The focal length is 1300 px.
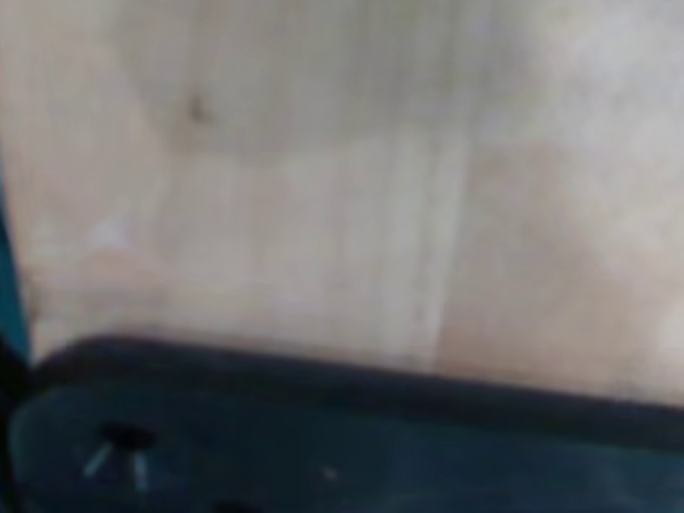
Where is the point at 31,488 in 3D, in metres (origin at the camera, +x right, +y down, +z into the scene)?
(-0.033, 0.025, 0.141)

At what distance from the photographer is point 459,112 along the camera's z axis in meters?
0.107

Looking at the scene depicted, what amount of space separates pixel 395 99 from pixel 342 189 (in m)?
0.011

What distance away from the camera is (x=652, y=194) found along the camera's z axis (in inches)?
4.35

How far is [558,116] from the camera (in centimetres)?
10.6

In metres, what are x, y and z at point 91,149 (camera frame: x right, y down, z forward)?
(-0.022, -0.009, 0.114)

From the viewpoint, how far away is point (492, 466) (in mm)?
131

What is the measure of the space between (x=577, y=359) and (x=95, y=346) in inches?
1.88

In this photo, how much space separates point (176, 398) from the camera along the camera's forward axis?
0.129 meters

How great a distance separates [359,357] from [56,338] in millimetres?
30

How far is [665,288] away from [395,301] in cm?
2.5

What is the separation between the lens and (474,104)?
106mm

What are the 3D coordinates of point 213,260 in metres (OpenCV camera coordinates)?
(-0.012, 0.000, 0.122)

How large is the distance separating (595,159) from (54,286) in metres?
0.053

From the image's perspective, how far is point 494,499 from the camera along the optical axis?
5.31 inches

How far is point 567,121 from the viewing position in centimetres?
10.6

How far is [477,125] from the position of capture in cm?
10.8

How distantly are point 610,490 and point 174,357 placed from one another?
46 millimetres
